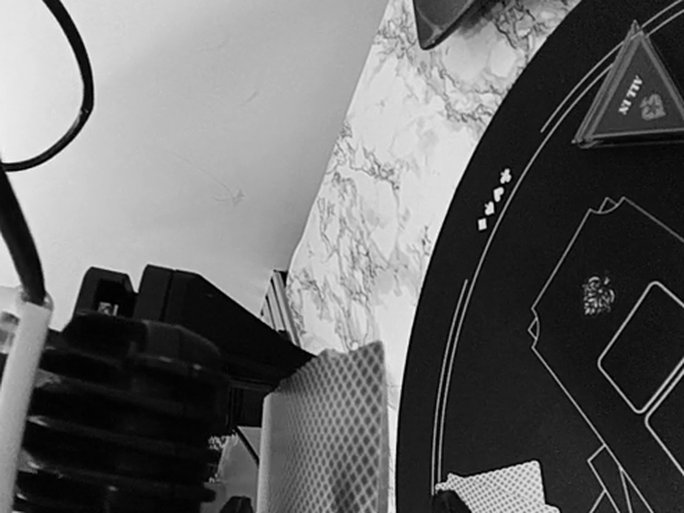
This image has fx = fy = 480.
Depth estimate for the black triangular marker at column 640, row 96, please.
Maybe 178 millimeters.
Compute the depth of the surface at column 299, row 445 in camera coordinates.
Around 128 millimeters.
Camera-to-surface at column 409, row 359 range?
Looks like 330 millimeters.
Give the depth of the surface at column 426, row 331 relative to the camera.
Roughly 316 millimeters.
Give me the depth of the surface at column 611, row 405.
175 millimeters from the camera.
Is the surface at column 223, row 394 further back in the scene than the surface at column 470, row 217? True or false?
false
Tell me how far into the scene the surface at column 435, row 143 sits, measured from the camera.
Close to 349 millimeters.
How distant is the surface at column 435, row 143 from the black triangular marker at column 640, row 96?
The distance is about 183 millimeters.
